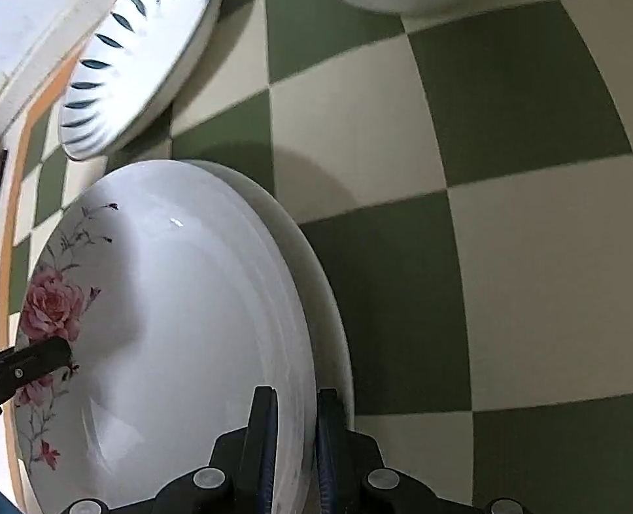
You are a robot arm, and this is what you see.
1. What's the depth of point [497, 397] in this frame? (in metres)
around 0.126 m
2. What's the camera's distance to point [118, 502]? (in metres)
around 0.163 m
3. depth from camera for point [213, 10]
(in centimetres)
around 20.7 cm
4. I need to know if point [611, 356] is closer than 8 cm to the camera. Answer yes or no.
no
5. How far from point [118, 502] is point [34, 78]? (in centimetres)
around 53.0 cm
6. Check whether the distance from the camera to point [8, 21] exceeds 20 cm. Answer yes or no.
yes
